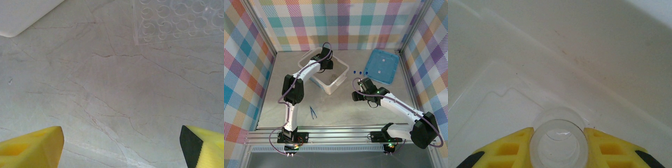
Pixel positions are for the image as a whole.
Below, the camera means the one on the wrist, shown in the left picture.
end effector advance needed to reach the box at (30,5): 150 millimetres.
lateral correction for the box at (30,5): Left.
